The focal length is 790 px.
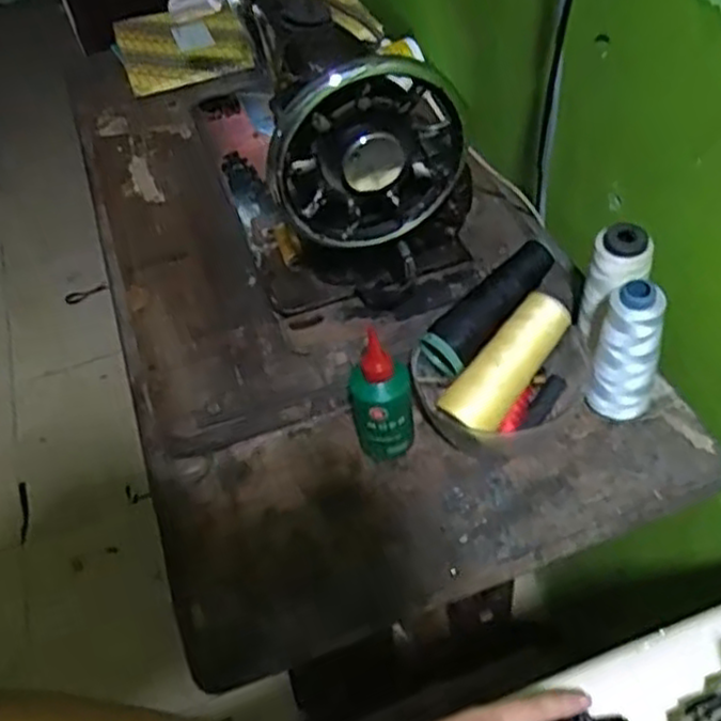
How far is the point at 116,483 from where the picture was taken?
1.503 m

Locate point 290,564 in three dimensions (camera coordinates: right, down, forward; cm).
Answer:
(-4.7, 13.6, 52.8)

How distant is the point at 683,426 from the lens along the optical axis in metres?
0.564

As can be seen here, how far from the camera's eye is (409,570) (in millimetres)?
518

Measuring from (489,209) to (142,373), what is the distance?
0.330 meters

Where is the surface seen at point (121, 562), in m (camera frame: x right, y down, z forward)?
(-0.407, 0.344, 1.352)

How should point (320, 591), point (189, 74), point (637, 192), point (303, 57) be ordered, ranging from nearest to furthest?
point (320, 591) < point (303, 57) < point (637, 192) < point (189, 74)

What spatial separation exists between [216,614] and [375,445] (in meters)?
0.155

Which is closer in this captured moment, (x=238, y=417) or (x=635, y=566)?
(x=238, y=417)

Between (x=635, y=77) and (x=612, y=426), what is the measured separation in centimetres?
26.4

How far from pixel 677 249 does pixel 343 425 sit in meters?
0.288

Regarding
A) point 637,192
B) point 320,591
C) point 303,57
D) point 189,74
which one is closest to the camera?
point 320,591

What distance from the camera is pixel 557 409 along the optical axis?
560 millimetres

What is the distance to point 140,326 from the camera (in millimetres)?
654

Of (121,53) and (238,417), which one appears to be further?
(121,53)

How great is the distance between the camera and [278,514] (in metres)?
0.556

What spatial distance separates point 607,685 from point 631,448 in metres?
0.176

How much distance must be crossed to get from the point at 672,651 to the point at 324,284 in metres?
0.371

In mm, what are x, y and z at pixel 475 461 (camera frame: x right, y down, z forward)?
(83, 73, 564)

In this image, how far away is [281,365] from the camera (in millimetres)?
625

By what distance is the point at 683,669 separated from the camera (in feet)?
1.444

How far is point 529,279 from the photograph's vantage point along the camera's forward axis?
1.825 ft

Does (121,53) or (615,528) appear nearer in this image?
(615,528)
